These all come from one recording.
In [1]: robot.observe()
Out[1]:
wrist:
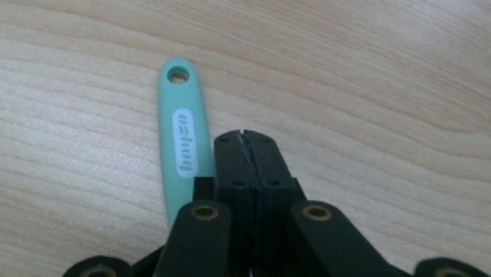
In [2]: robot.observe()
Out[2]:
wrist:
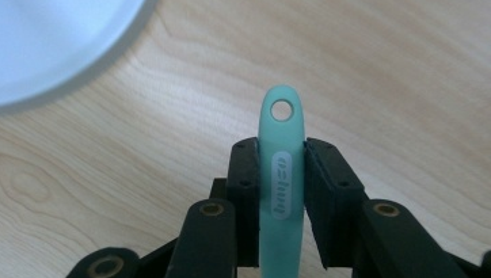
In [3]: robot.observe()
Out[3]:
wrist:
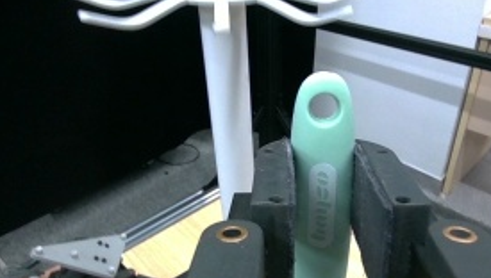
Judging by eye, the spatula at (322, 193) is 10.5 cm from the camera.
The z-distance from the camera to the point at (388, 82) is 157.0 cm.
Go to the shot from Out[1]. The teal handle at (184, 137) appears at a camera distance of 11.2 cm.
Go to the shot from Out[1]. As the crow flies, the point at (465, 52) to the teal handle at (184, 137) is 12.9 cm.
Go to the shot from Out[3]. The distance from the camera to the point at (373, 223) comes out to 8.2 cm.
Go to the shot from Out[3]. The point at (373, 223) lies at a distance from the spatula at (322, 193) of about 2.5 cm.
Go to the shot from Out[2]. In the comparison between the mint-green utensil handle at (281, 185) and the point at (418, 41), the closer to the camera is the mint-green utensil handle at (281, 185).
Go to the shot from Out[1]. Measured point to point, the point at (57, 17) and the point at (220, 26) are 6.6 cm apart.
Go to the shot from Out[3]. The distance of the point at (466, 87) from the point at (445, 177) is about 40.0 cm.
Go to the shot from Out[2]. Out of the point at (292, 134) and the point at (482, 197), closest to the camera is the point at (292, 134).
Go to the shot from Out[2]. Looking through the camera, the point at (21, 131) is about 17.7 cm away.
